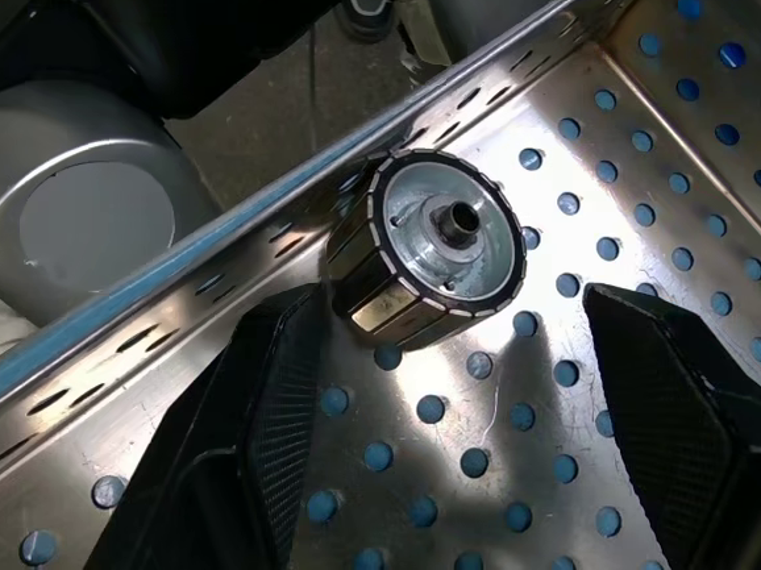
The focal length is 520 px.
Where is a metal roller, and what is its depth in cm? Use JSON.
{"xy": [425, 254], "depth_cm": 9.4}
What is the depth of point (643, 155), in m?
0.15
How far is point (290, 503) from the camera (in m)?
0.08
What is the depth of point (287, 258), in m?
0.11
